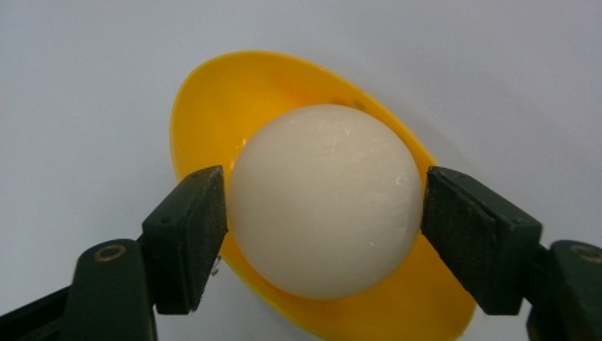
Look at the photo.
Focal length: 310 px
**the depth at the shallow yellow bowl seen at (213, 107)?**
~13.0 cm.

**What's the camera depth reading for the surface at (308, 310)?**
~10.2 cm.

**From this vantage point, how far off is the surface at (449, 73)?**
~16.5 cm.

**Which one is farther, camera-wise: the surface at (372, 31) or the surface at (303, 272)?**
The surface at (372, 31).

**How much distance lies between the surface at (209, 306) and the shallow yellow bowl seen at (213, 107), point to point?**
~9.7 cm.

**Could you check if the surface at (209, 306) is closer to the camera than 9.3 cm?**
Nope.

**Estimate the distance from the camera to the surface at (564, 203).**
~14.5 cm.

**Need depth of the surface at (402, 53) from the camera.**
~17.0 cm.

